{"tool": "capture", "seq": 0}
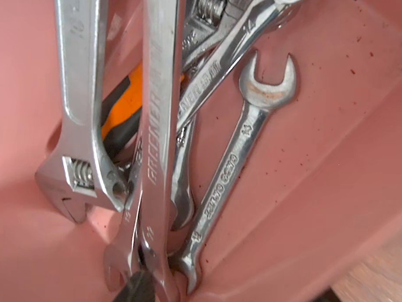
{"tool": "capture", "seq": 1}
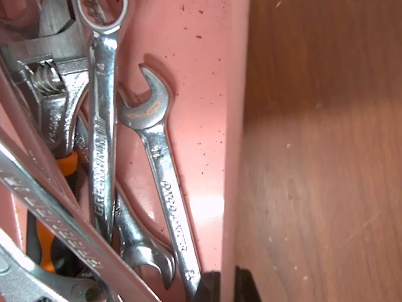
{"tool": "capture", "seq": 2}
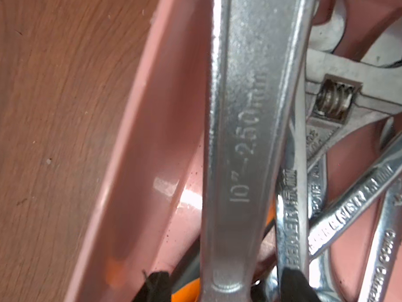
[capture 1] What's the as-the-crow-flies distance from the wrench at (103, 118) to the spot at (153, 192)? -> ~0.045 m.
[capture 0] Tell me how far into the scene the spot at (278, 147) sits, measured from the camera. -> ~0.157 m.
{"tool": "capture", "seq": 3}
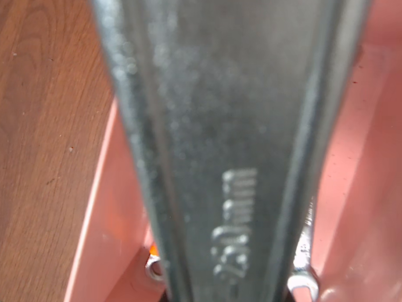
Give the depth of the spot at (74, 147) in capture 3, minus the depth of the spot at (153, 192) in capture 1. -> 0.081 m.
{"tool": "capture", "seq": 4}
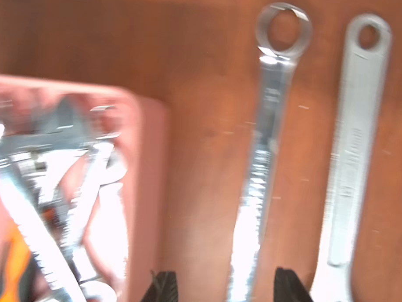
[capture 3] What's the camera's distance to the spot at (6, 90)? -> ~0.253 m.
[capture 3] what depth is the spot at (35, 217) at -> ~0.263 m.
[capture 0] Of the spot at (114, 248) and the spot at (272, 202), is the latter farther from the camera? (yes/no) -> No.
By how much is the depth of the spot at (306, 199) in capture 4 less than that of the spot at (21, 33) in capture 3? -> 0.036 m.
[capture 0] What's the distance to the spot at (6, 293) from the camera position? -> ~0.184 m.
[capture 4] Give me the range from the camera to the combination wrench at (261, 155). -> ~0.204 m.
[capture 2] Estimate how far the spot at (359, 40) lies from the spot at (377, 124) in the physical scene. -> ~0.038 m.
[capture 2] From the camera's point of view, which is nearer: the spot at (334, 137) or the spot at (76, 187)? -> The spot at (334, 137).
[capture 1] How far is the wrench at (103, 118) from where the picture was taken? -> ~0.149 m.
